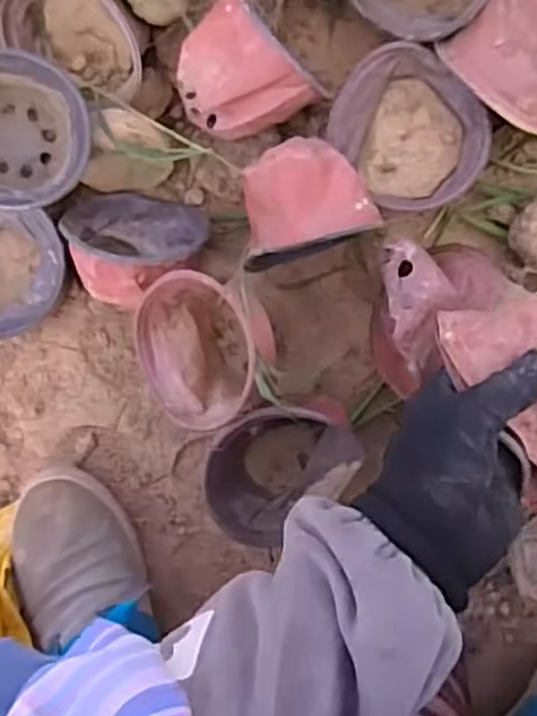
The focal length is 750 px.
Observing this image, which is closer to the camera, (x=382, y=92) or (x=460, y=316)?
(x=460, y=316)

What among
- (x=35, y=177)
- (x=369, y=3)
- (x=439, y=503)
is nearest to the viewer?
(x=439, y=503)

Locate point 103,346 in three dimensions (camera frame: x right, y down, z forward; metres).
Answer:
(-0.128, -0.009, 0.583)

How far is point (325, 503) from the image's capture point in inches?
13.62

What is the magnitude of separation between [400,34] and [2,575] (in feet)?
1.565

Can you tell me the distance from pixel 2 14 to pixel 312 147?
9.46 inches

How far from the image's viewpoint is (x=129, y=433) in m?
0.578

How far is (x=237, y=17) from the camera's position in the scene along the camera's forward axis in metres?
0.465

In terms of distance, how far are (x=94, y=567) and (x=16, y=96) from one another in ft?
1.132

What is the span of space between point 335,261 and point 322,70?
0.150 m

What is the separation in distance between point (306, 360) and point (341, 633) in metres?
0.275

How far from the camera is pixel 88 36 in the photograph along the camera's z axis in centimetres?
53.6

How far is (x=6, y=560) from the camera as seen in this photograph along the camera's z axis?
56.8cm

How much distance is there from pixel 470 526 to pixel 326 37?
39.5cm

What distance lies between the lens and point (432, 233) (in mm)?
544

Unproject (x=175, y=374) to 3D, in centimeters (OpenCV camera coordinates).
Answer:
(-6.5, 1.2, 52.7)

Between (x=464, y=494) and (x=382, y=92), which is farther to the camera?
(x=382, y=92)

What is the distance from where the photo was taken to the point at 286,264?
549 millimetres

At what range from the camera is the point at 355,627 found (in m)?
0.303

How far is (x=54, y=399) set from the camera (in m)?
0.590

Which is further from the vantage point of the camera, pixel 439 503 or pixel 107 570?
pixel 107 570

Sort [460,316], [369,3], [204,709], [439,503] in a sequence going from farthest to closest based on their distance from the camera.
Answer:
[369,3] → [460,316] → [439,503] → [204,709]

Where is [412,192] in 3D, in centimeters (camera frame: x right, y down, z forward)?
(9.9, -11.4, 51.3)
